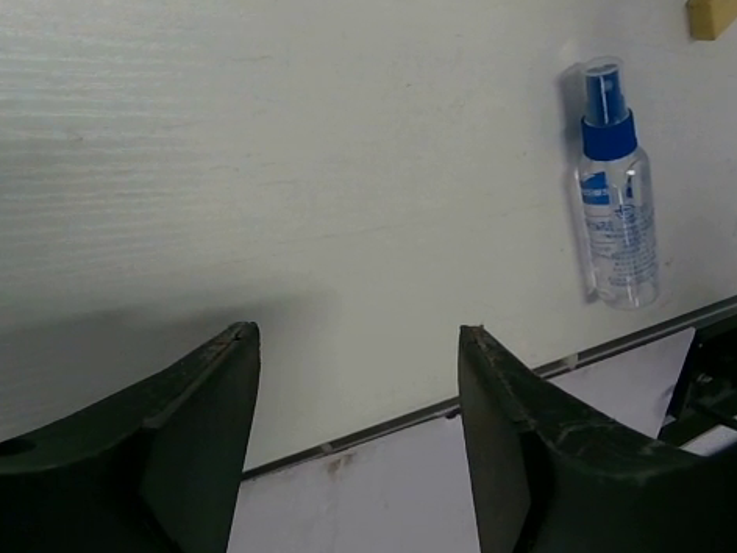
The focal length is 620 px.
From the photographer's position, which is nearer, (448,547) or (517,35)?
(517,35)

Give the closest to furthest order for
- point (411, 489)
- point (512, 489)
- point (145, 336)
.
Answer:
point (512, 489) < point (145, 336) < point (411, 489)

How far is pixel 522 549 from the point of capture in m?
0.079

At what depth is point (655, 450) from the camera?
0.239 ft

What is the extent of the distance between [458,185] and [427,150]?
0.024m

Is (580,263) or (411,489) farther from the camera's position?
(580,263)

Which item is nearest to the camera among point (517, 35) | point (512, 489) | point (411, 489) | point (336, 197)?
point (512, 489)

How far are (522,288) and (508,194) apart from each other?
53 mm

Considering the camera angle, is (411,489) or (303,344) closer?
(303,344)

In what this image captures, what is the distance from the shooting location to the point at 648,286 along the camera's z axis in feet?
1.017

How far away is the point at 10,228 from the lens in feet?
0.543

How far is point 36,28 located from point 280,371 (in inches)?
5.38

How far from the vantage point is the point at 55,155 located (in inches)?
6.51

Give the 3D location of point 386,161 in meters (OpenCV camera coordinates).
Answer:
(0.007, -0.043, 0.227)

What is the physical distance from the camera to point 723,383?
460 millimetres

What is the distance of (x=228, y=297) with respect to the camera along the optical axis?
0.210 m

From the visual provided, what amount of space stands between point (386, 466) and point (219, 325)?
0.384 feet

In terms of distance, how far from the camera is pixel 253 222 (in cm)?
20.6

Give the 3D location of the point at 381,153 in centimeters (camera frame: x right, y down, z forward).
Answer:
(0.5, -4.5, 22.5)

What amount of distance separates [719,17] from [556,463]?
310mm

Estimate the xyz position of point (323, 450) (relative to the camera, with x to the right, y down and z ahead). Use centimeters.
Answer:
(-1.9, 7.4, 26.3)

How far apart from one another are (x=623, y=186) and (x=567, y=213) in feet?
0.102

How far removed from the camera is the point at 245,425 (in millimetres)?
134
